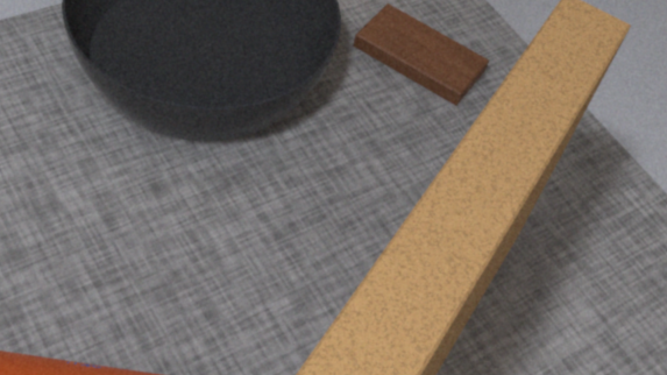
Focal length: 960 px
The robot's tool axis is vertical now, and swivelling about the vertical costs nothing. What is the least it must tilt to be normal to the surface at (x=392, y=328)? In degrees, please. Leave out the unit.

0

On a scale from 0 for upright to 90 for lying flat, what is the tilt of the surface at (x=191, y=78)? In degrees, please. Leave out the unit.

90

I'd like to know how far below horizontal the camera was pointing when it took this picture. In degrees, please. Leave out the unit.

52

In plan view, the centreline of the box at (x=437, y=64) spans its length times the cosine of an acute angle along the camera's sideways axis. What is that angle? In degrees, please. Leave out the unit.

33

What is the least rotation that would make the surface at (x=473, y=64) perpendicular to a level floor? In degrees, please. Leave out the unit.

89

